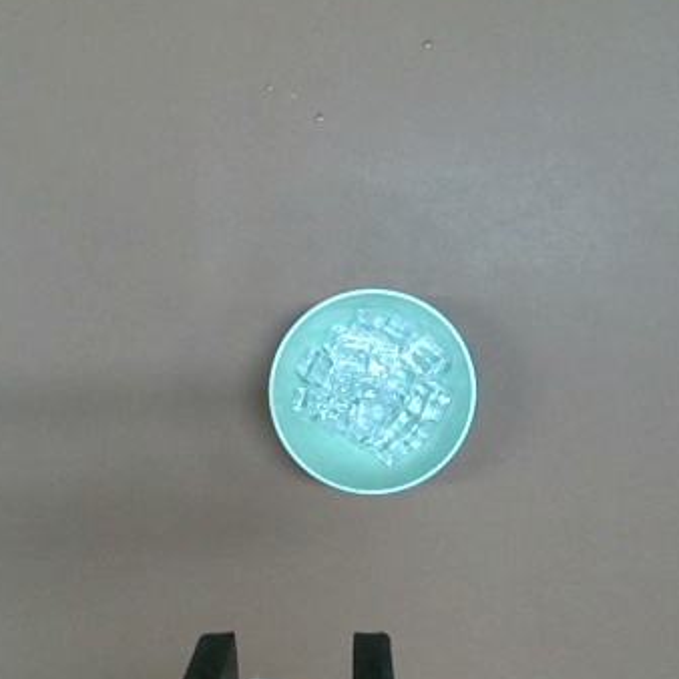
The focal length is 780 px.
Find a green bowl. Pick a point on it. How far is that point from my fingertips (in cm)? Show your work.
Where the fingertips would meet: pixel (292, 676), depth ≈ 16.4 cm
Green bowl: pixel (346, 469), depth ≈ 53.4 cm
Forward = object depth - fingertip depth = 53.4 - 16.4 = 37.0 cm
Right of the fingertips ≈ 1.2 cm
Down from the fingertips ≈ -0.8 cm
Distance = √(forward² + right² + down²) = √(37.0² + 1.2² + (-0.8)²) = 37.0 cm
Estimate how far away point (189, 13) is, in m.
0.52
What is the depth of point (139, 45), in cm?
52.6
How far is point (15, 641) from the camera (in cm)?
58.6
